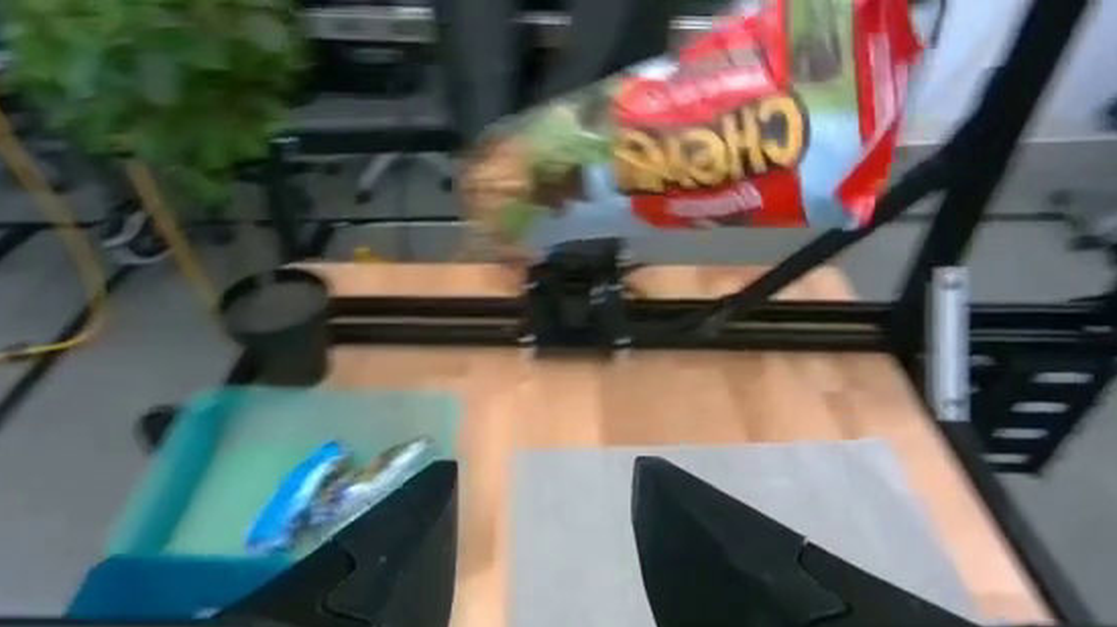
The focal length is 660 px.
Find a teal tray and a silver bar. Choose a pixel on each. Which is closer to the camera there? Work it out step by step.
Teal tray: at (173, 571), depth ~ 48.7 cm
Silver bar: at (947, 296), depth ~ 66.0 cm
Comparison: 48.7 < 66.0
Closer to the camera: teal tray
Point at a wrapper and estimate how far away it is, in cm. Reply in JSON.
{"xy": [613, 145], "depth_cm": 11.5}
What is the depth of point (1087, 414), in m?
0.74
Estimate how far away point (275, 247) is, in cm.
277.2
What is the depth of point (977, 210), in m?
0.61
